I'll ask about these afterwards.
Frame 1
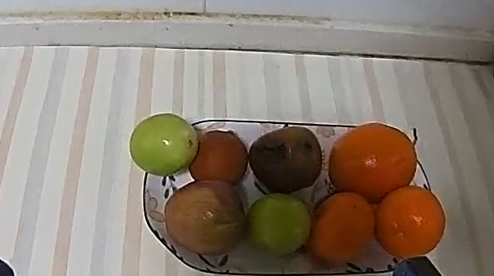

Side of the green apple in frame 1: left.
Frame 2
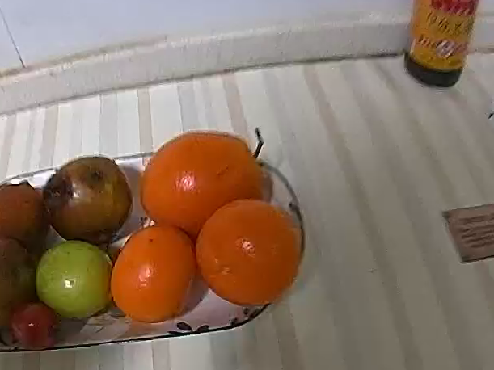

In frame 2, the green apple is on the left.
